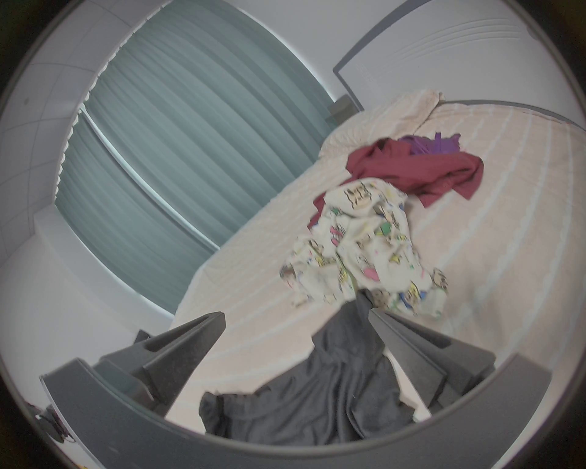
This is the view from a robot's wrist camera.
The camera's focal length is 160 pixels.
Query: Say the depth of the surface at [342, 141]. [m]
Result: Its depth is about 0.74 m.
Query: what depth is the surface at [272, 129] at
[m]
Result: 1.18 m, roughly.
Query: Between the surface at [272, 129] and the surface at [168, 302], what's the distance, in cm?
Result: Best guess: 255 cm.
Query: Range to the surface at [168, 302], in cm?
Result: Close to 181 cm.
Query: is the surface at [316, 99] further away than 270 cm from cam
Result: no
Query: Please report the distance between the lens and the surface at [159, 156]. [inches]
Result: About 42 in.
